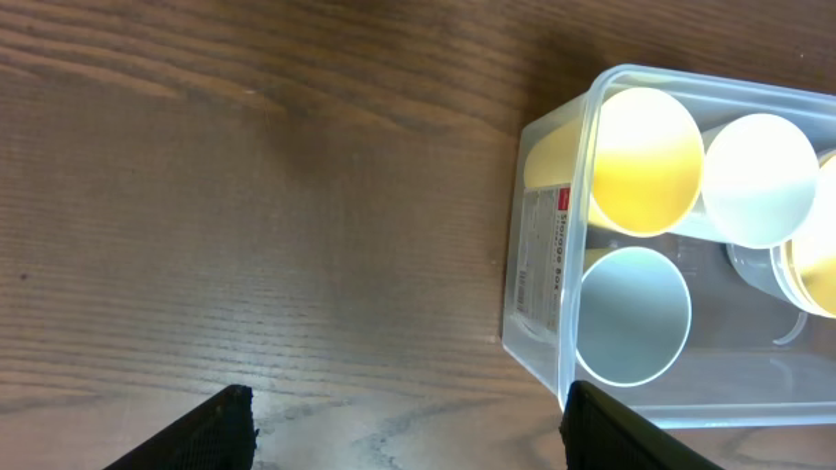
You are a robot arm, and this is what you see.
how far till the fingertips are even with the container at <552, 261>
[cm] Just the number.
13
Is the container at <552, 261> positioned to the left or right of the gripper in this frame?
right
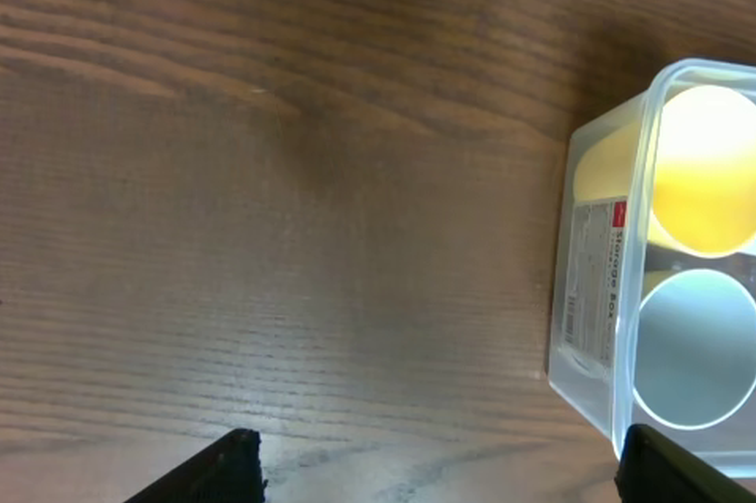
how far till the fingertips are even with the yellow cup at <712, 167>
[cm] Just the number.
18
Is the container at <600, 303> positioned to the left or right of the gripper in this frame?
right
